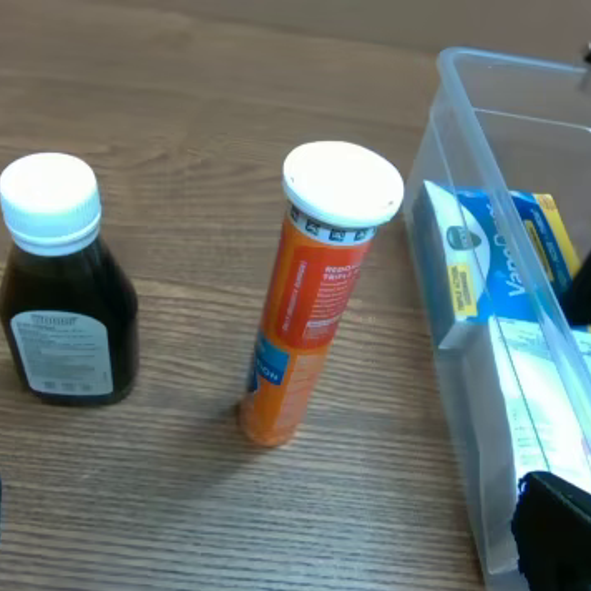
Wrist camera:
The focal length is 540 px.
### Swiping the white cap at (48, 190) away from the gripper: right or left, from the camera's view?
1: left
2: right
1: left

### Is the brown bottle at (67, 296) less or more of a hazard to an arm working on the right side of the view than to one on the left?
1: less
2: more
1: less

